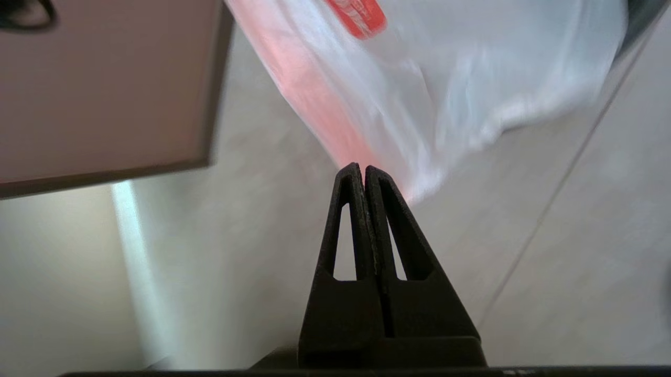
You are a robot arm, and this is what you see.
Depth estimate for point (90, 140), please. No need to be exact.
56 centimeters.
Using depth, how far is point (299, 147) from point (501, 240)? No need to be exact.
37 centimeters.
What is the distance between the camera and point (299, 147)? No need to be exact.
63 centimeters.
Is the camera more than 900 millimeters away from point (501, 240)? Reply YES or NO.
NO.
